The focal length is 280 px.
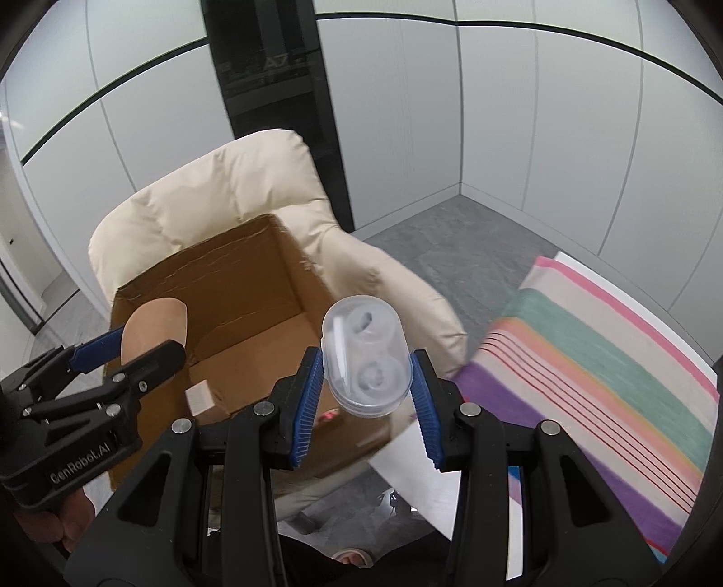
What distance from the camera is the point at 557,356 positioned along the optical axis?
1.105 ft

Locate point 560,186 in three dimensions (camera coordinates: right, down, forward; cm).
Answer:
(90.4, -44.8, 97.6)

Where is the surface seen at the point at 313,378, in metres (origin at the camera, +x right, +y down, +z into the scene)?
(-0.018, 0.035, 0.100)

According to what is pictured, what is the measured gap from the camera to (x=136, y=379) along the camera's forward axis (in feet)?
0.313

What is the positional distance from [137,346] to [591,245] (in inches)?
58.43

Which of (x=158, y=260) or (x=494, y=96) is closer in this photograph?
(x=158, y=260)

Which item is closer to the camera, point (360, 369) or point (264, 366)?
point (360, 369)

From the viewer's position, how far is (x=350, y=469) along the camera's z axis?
33.4cm

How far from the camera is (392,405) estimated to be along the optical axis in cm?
10.8

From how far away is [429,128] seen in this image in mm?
1182

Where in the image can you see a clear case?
[366, 357]

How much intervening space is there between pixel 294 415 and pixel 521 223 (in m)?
1.536

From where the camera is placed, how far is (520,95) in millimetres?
883

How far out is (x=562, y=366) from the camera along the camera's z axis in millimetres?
323

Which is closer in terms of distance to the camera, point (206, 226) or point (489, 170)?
point (206, 226)

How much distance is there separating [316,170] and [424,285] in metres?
0.815

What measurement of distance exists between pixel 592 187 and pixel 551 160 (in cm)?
22.9

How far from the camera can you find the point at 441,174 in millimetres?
1401
